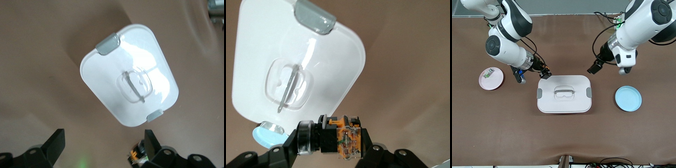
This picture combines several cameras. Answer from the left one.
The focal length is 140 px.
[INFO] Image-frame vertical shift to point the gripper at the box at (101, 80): up
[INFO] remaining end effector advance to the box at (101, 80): 245 mm
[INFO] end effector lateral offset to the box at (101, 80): left 23 mm
